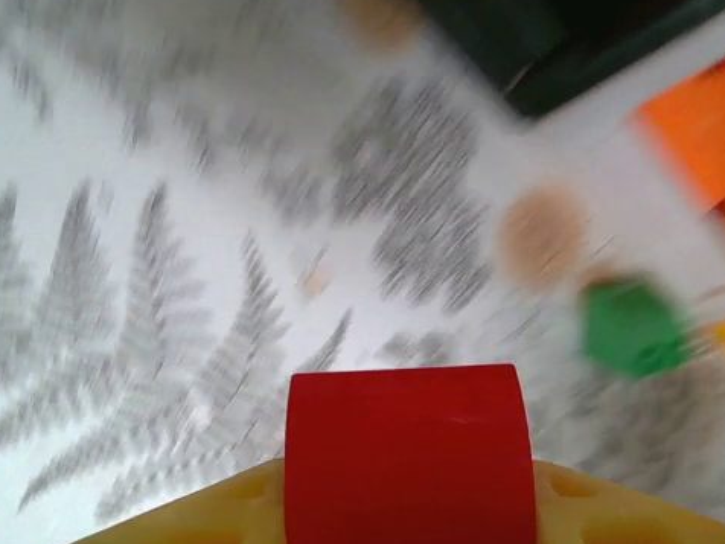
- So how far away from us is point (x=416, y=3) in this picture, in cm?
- It's roughly 16.3 centimeters from the lens.
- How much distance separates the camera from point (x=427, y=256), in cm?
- Depth: 21.2 centimeters.
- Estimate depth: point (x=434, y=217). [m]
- The depth is 0.210 meters.
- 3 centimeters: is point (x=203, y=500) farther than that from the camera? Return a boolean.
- True
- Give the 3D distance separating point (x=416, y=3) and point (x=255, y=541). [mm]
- Approximately 144 millimeters.
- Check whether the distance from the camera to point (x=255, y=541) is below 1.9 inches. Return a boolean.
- False
